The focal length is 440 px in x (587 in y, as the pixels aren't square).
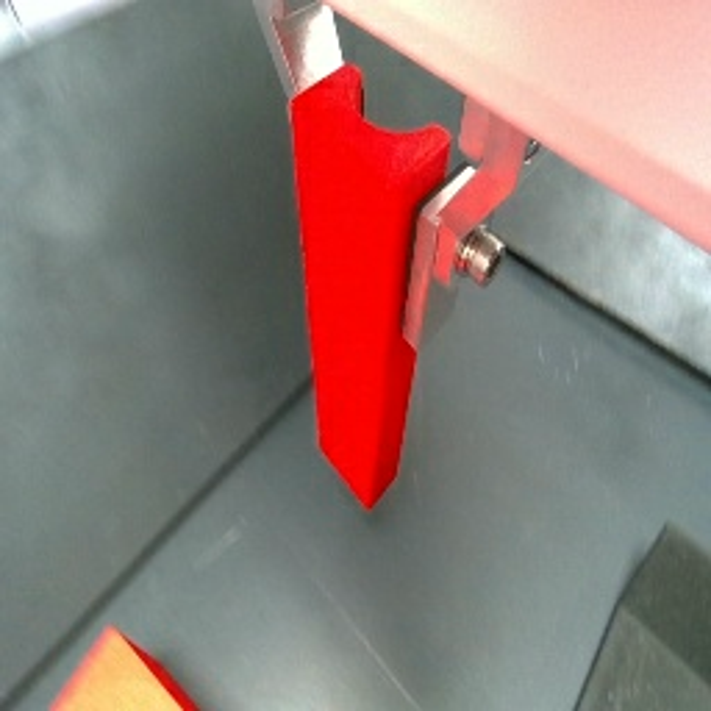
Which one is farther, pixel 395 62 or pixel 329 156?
pixel 395 62

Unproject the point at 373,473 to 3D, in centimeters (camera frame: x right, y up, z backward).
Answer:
(1.2, -4.0, -20.1)

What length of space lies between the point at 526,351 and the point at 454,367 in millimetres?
56

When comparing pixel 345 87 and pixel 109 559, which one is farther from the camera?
pixel 109 559

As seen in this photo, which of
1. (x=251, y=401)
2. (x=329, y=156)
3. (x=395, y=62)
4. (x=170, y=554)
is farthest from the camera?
(x=395, y=62)

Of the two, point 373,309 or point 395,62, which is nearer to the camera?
point 373,309

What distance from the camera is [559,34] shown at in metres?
0.068

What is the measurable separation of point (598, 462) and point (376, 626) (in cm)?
16.1

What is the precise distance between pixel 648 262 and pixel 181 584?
0.352 m

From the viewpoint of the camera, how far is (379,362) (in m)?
0.153

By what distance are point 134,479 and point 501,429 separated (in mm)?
230

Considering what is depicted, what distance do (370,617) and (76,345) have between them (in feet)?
0.642

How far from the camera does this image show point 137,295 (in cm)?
25.0

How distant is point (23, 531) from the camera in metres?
0.223

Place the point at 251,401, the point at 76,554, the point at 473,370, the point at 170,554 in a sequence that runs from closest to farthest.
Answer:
the point at 76,554, the point at 170,554, the point at 251,401, the point at 473,370

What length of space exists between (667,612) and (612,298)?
17.0 cm

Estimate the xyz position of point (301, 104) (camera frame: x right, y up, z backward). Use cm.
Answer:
(-1.3, 5.6, -12.6)

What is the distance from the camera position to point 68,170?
23.3 cm

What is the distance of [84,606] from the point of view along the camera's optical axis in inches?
9.31

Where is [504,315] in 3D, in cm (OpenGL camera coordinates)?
(12.2, 2.5, -33.7)

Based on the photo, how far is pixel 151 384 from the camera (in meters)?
0.254

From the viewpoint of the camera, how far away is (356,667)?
0.226 metres

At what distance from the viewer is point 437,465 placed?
279 mm
